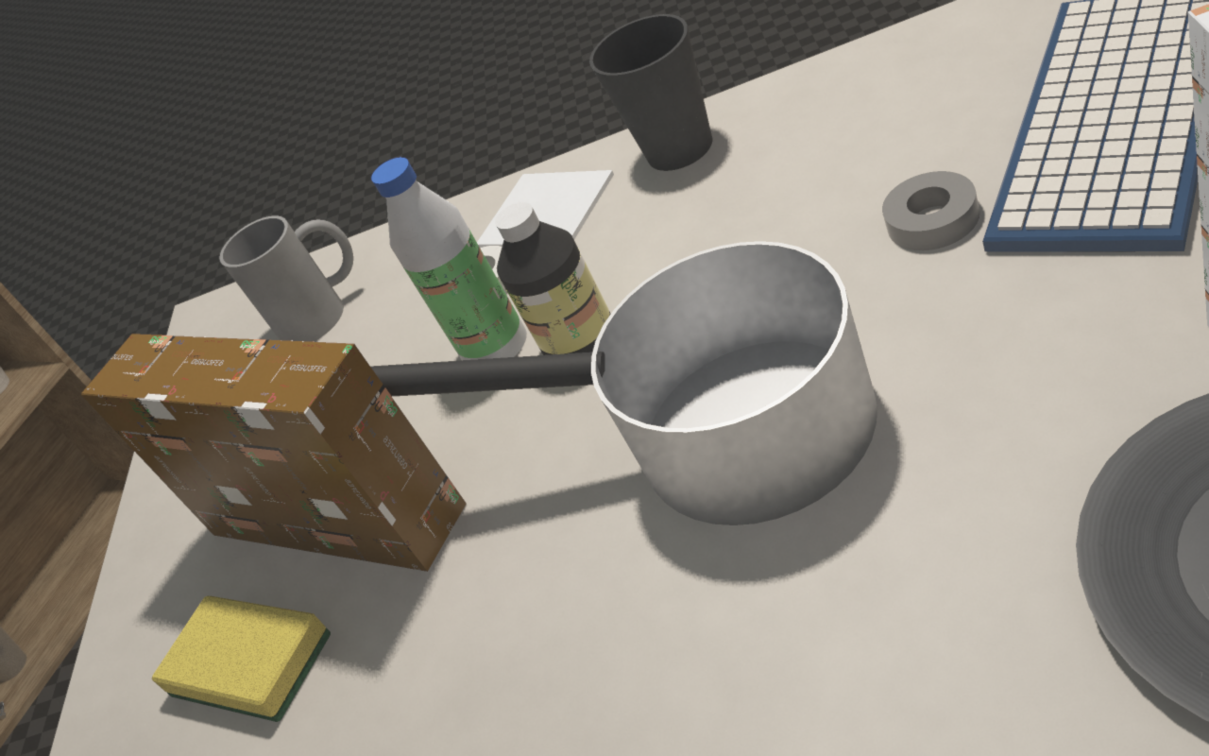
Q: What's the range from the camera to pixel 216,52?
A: The photo places pixel 216,52 at a depth of 362.3 centimetres.
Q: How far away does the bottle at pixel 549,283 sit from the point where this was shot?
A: In camera coordinates, the bottle at pixel 549,283 has a depth of 90.1 centimetres.
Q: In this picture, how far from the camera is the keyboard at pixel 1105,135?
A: The z-distance from the camera to the keyboard at pixel 1105,135 is 89.4 centimetres.
